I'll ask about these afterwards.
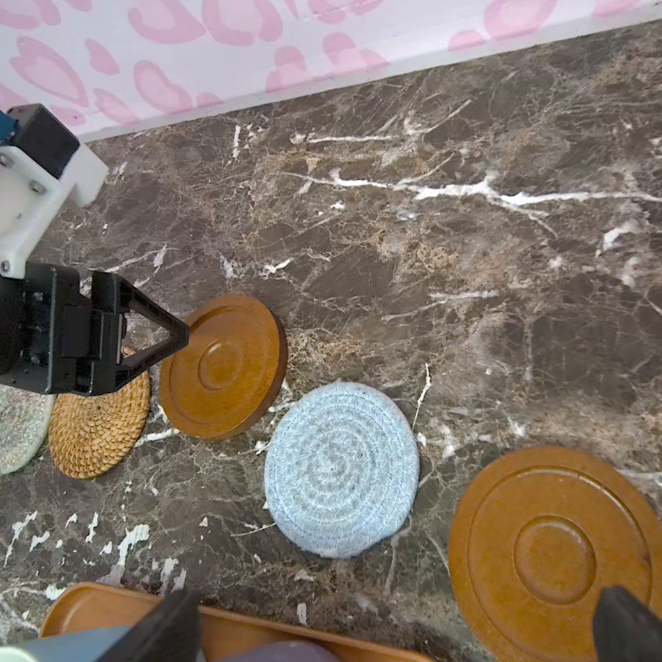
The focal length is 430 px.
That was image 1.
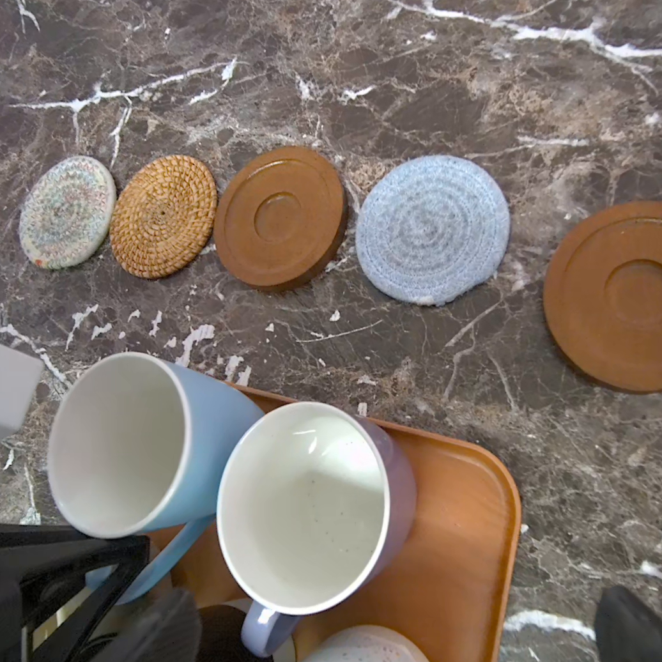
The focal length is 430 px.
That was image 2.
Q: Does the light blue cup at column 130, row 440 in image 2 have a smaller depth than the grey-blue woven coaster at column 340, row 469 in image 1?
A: yes
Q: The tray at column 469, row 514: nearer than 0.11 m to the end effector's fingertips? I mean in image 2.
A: no
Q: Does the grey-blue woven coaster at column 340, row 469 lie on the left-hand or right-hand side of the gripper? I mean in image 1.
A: left
